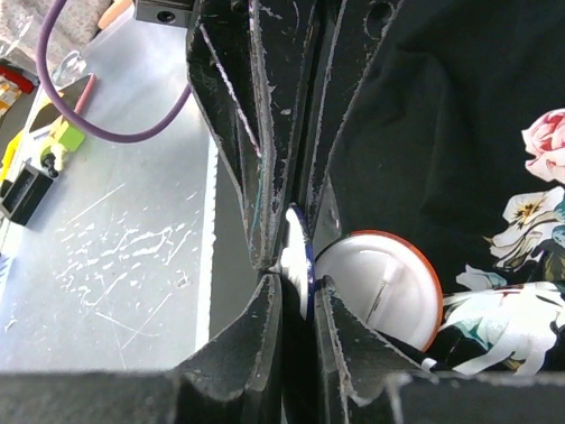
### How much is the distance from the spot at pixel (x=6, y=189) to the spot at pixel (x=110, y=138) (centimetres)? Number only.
36.7

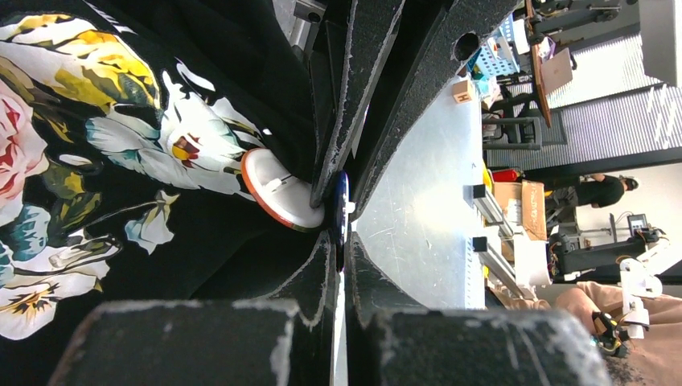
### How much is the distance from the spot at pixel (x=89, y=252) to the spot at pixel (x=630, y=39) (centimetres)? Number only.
459.4

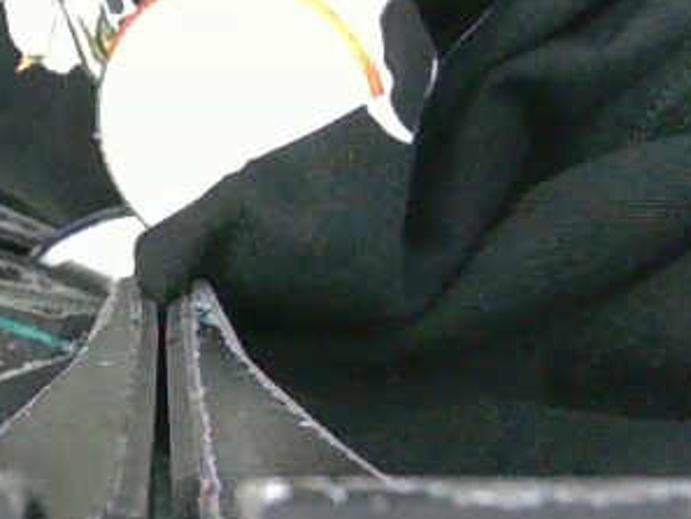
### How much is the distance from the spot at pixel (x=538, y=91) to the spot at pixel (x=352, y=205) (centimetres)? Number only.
6.1

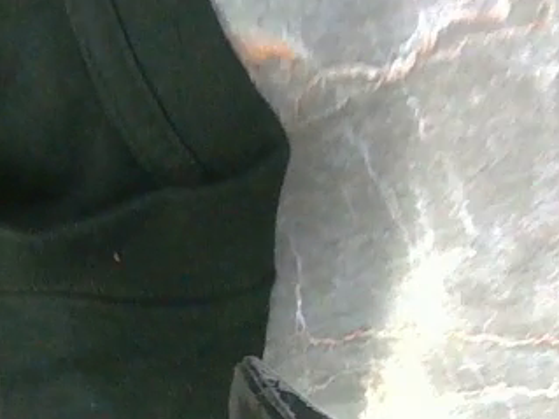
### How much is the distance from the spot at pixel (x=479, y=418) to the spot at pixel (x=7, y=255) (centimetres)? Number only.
11.1

